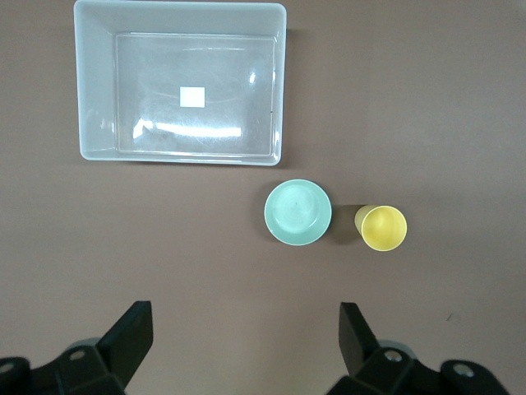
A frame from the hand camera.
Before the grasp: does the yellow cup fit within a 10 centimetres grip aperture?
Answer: Yes.
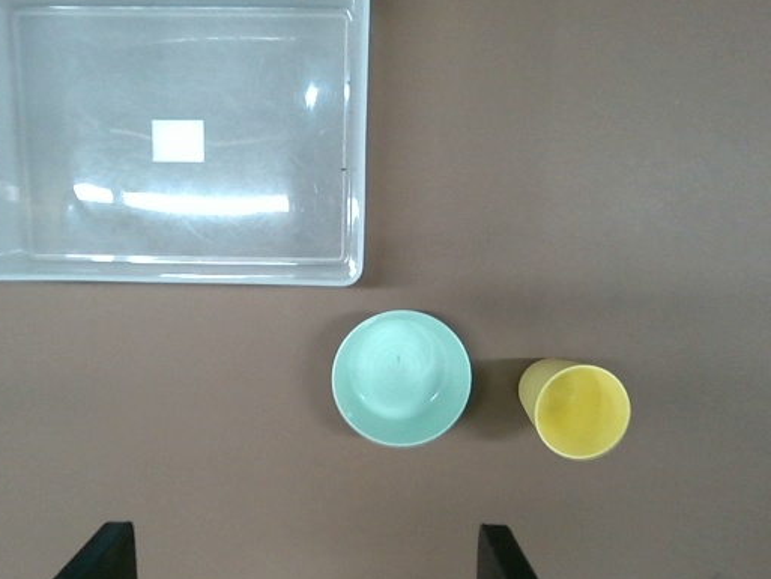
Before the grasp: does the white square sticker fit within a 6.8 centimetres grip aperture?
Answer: Yes.
